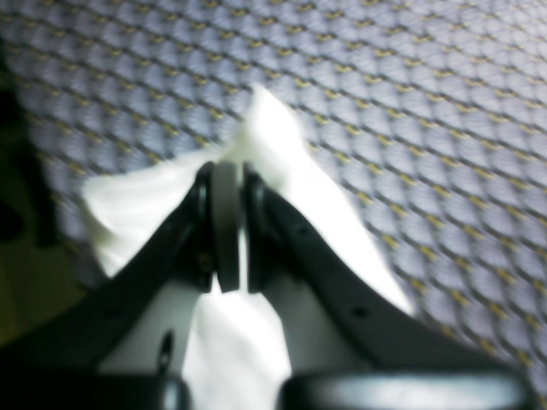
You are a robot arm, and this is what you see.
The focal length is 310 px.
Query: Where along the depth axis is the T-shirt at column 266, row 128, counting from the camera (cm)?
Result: 23.9 centimeters
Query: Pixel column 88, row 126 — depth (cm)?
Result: 22.6 centimeters
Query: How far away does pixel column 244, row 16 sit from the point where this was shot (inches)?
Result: 10.5 inches
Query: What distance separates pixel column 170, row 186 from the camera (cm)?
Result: 21.8 centimeters
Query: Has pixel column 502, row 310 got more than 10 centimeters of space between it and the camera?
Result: Yep
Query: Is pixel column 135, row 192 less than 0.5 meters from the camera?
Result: Yep
